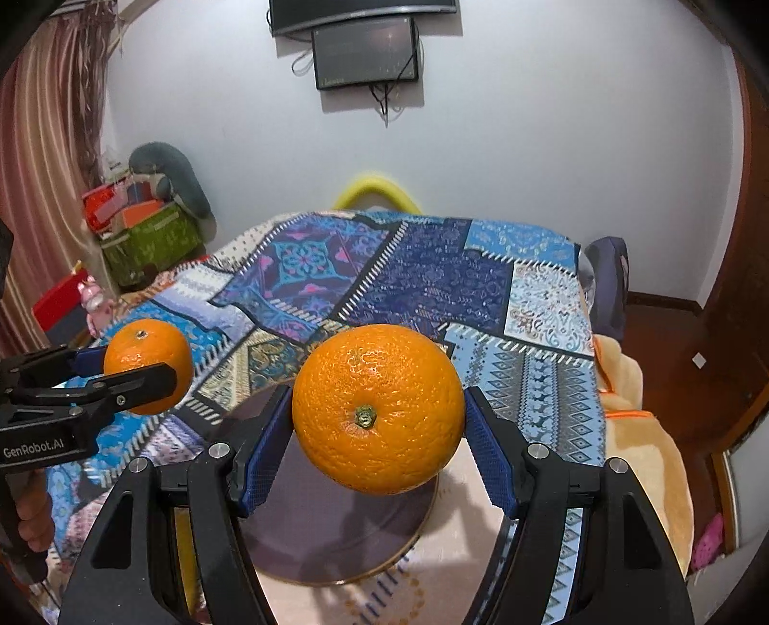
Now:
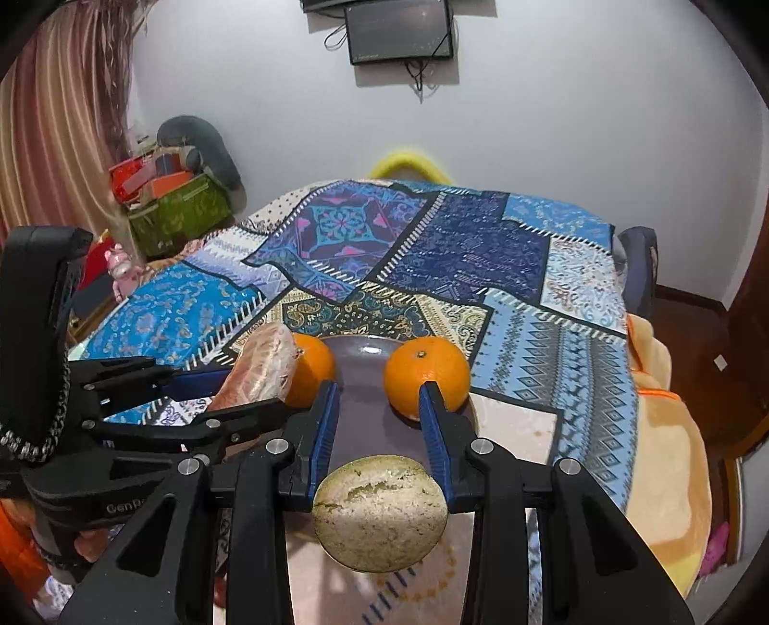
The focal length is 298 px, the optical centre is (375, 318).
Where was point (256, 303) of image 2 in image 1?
[222, 346]
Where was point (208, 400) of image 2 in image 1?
[180, 445]
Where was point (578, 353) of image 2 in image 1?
[544, 380]
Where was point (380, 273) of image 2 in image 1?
[342, 310]
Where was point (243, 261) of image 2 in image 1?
[209, 301]
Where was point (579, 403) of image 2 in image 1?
[544, 433]
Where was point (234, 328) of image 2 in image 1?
[202, 372]
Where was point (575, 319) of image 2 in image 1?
[540, 346]
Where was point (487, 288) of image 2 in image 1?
[447, 323]
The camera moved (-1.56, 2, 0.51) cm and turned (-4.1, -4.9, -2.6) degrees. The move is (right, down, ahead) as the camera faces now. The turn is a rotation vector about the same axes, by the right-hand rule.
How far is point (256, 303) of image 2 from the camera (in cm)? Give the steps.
Same point in image 1: (222, 346)
Lens distortion: too large to triangulate
Depth ≈ 33.9 cm
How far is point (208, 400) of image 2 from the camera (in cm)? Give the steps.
Same point in image 1: (180, 445)
Lens distortion: too large to triangulate
Depth ≈ 24.6 cm
